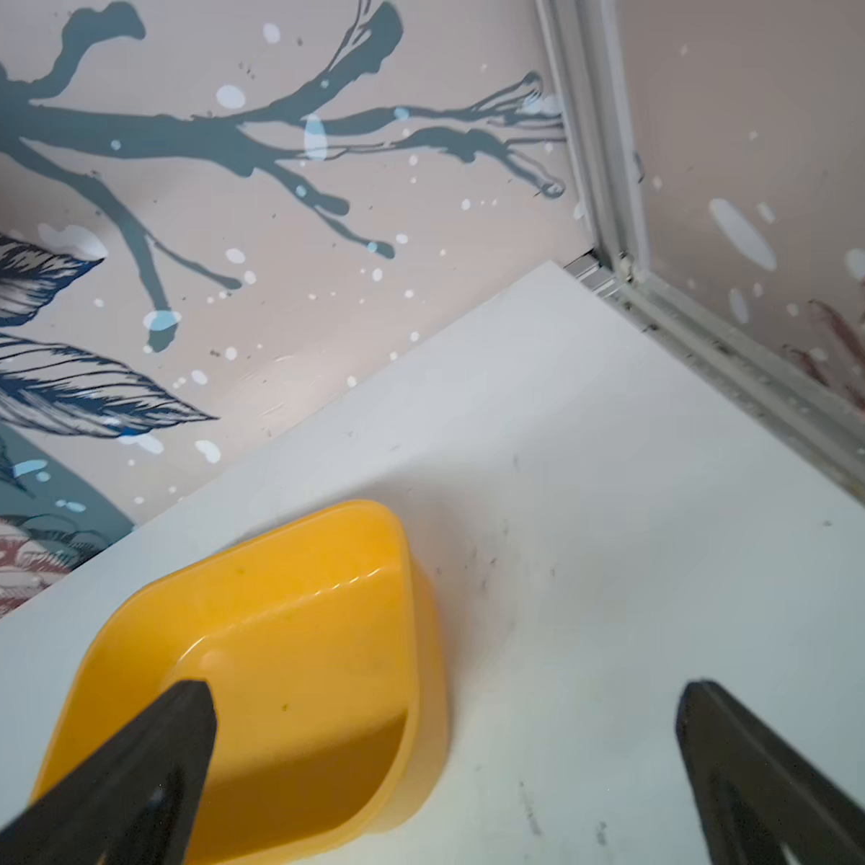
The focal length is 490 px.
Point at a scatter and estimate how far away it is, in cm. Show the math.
Location: (737, 229)
Endpoints: (711, 200), (773, 270)
Apparent size = sqrt((773 - 711)^2 + (270 - 200)^2) = 94 px
True size ≈ 6.8 cm
Distance = focal length * true size / apparent size = 490 * 6.8 / 94 = 35.4 cm
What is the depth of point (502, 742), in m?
0.255
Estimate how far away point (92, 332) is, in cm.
42.6
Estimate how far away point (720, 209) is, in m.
0.371
